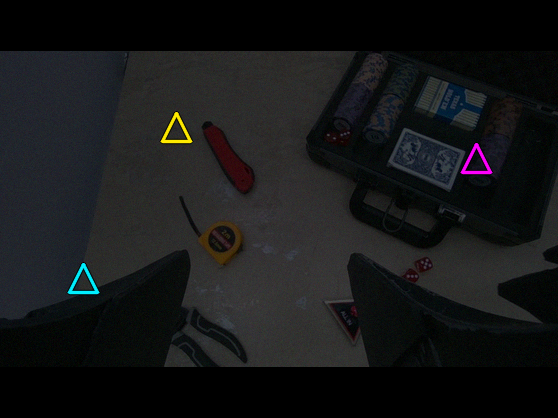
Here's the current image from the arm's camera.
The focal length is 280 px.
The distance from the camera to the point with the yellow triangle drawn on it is 51 cm.
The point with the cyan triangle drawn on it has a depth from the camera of 43 cm.
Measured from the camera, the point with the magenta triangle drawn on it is 39 cm away.
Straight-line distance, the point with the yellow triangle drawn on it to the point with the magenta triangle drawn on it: 48 cm.
